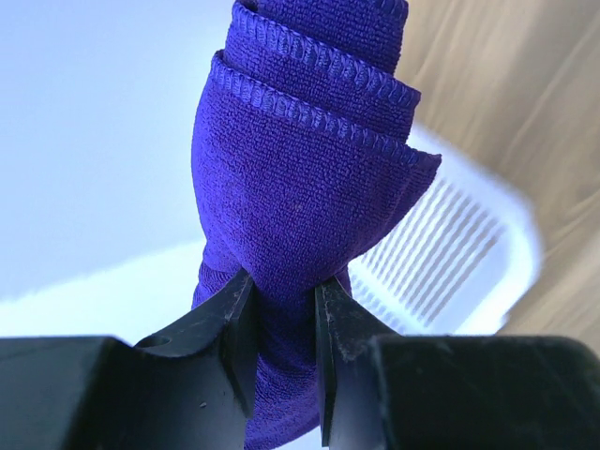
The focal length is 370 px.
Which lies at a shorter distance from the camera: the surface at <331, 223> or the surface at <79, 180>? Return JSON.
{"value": "surface at <331, 223>"}
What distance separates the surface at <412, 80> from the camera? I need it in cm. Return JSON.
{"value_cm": 34.3}
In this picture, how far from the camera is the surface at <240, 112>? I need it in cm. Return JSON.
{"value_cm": 10.1}
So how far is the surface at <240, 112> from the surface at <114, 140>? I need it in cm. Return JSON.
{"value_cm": 31.9}
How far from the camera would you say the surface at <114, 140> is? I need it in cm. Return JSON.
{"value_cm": 36.4}
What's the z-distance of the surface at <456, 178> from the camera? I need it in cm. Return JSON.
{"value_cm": 33.1}
